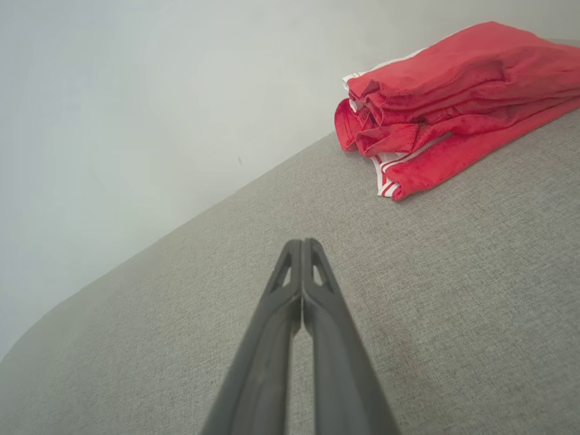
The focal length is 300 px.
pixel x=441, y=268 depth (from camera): 18 centimetres
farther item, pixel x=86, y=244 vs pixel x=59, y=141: pixel x=86, y=244
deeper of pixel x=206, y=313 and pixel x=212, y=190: pixel x=212, y=190
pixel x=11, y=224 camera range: 68 centimetres
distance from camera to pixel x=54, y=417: 28 centimetres
